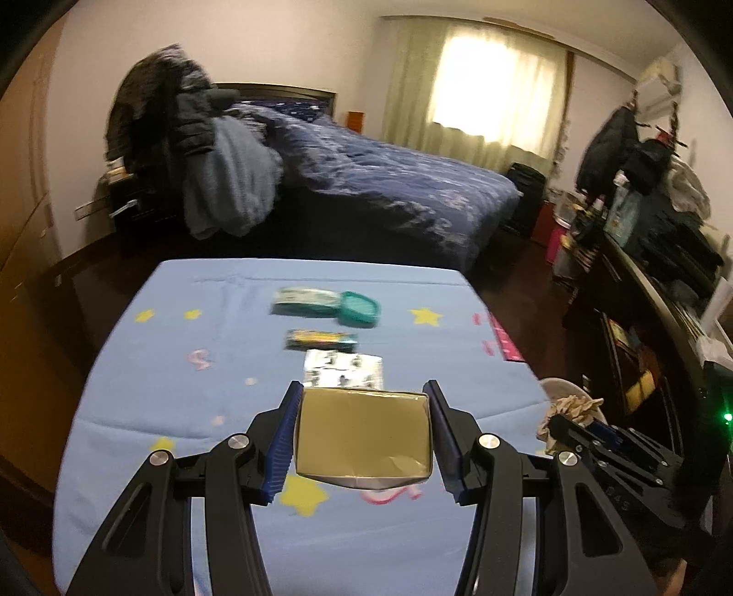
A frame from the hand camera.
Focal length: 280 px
- pixel column 418, row 410/pixel column 484, row 382 closer to camera: pixel column 418, row 410
- estimated depth of pixel column 407, row 490: 204 millimeters
- pixel column 204, row 105 depth value: 511 millimeters
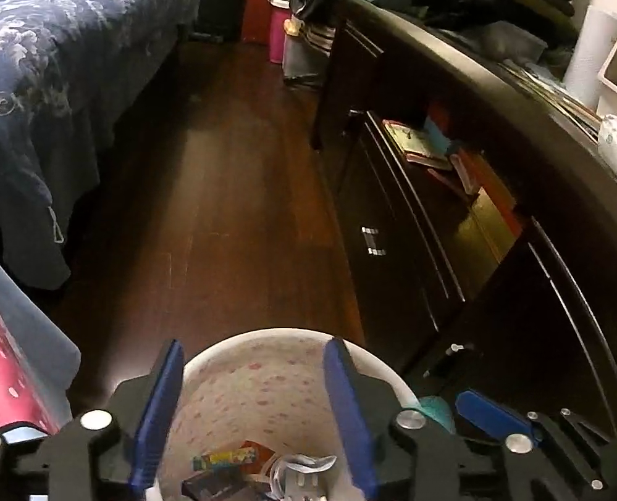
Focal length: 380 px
- pixel column 46, row 154/pixel column 210, row 271 closer to camera: pixel column 46, row 154
- estimated depth of pixel column 65, row 119: 495 millimeters
- pixel column 84, row 287 depth value: 741 millimeters
